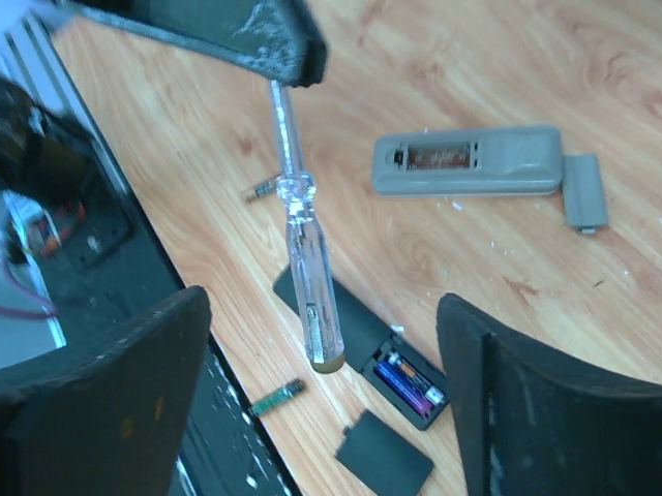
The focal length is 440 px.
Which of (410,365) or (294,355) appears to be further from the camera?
(294,355)

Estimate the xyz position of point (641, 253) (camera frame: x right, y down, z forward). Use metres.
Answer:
(0.197, 0.004, 0.275)

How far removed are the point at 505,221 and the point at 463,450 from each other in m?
0.223

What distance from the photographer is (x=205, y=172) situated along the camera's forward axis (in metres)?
0.413

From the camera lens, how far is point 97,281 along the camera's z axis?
0.412 metres

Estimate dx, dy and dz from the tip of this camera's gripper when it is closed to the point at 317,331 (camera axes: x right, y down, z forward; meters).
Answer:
(-0.002, 0.013, 0.010)

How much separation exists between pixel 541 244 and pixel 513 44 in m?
0.167

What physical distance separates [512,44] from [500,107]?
0.190 feet

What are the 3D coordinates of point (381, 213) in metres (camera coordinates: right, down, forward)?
(0.039, -0.027, 0.343)

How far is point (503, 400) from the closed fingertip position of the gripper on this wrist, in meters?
0.073

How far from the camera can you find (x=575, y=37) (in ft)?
1.088

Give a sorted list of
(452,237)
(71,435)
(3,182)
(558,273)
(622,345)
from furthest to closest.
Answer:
(3,182) > (452,237) > (558,273) > (622,345) > (71,435)

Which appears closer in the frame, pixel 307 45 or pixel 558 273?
pixel 307 45

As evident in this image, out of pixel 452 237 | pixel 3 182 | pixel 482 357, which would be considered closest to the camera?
pixel 482 357

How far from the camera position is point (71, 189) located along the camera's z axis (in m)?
0.429

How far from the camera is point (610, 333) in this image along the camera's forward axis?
0.880 ft

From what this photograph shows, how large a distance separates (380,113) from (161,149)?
221 mm

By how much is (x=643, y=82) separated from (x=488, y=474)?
325 millimetres

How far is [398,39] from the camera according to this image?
38.5 cm

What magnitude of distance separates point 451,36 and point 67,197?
0.384m

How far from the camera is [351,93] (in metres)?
0.385

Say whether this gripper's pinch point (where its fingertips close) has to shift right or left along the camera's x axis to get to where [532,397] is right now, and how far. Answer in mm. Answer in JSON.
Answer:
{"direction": "right", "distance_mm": 38}

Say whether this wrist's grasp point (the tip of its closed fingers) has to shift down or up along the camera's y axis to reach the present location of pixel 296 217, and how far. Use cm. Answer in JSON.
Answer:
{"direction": "up", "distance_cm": 2.7}

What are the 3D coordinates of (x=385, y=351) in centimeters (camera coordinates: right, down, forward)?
(3.7, 7.0, 29.8)

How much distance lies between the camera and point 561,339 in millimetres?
276

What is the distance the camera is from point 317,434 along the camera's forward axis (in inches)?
12.18

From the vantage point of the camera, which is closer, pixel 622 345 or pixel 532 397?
pixel 532 397
